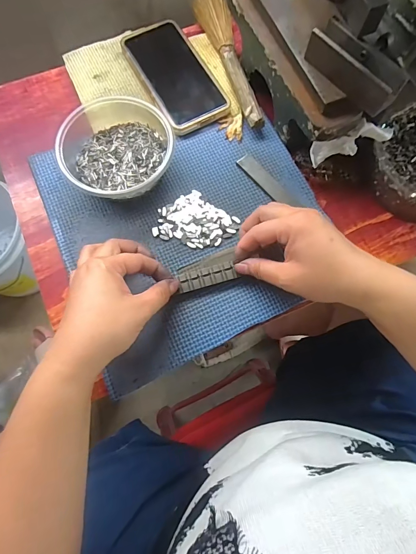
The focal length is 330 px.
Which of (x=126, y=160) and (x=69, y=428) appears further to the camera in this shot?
(x=126, y=160)

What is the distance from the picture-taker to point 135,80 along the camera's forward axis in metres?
0.41

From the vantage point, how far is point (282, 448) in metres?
0.30

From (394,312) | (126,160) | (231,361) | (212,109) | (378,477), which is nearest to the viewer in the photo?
(378,477)

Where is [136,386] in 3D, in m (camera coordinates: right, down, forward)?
(-0.067, 0.103, 0.311)

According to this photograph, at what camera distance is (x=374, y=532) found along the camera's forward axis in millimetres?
179

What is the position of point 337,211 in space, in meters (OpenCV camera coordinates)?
(0.146, -0.074, 0.374)

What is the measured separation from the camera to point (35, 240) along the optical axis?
0.36 m

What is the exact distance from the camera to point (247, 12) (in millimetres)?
358

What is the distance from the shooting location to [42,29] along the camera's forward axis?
22.30 inches

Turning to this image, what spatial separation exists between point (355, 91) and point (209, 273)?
0.701 ft

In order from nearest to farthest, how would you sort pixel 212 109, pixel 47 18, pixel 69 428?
pixel 69 428, pixel 212 109, pixel 47 18

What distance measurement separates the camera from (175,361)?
1.035 feet

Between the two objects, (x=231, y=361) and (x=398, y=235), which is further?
(x=231, y=361)

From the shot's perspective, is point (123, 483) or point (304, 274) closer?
point (304, 274)

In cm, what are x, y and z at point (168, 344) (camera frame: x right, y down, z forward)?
(-3.8, 6.5, 32.1)

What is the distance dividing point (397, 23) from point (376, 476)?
41.8cm

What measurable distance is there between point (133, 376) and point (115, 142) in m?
0.25

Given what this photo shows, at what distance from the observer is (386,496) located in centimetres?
19.0

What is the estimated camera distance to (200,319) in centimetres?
32.7

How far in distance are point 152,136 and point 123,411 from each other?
2.907 feet

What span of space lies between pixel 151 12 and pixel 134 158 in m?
0.39

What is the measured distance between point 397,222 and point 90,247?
33.0 cm
